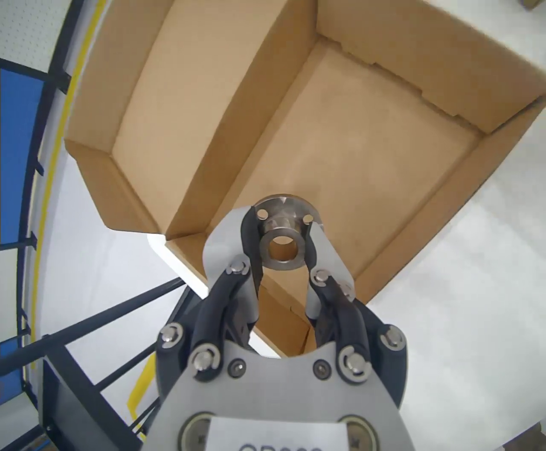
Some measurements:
farthest of the metal flanged bushing @ x=280, y=233 and the surface at x=399, y=301: surface at x=399, y=301
depth to the surface at x=88, y=75 (millimeters): 245
the surface at x=382, y=116 depth value (millimeters): 207
the surface at x=461, y=197 depth estimate (millimeters): 152
